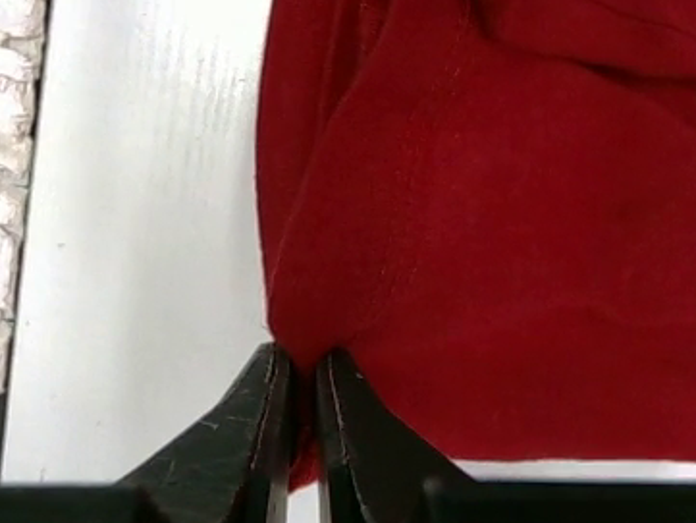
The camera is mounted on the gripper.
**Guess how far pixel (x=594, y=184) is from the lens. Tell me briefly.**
Depth: 19.6 cm.

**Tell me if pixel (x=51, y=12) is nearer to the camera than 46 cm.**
Yep.

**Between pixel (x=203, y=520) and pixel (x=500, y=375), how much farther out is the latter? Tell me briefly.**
About 13.8 cm further away.

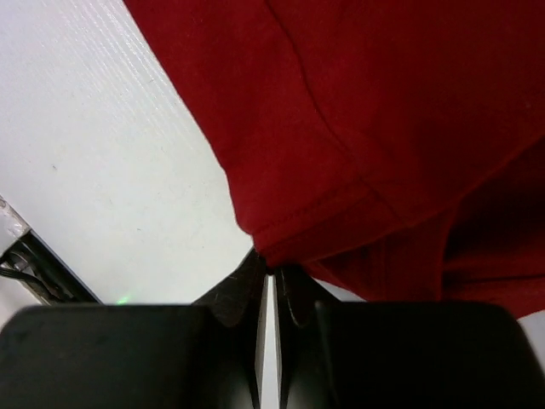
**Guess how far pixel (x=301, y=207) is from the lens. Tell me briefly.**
Depth: 11.7 cm.

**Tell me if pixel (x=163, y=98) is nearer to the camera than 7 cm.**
Nope.

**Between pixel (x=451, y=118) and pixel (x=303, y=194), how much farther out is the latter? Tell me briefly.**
About 2.5 cm further away.

